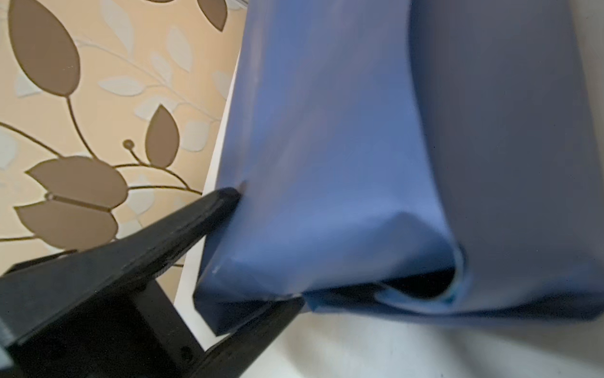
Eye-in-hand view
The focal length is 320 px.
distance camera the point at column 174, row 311 16.6 centimeters
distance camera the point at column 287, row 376 20.3 centimeters
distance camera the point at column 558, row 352 8.1 centimeters
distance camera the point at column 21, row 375 10.8 centimeters
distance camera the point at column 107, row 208 62.6 centimeters
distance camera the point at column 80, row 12 62.0 centimeters
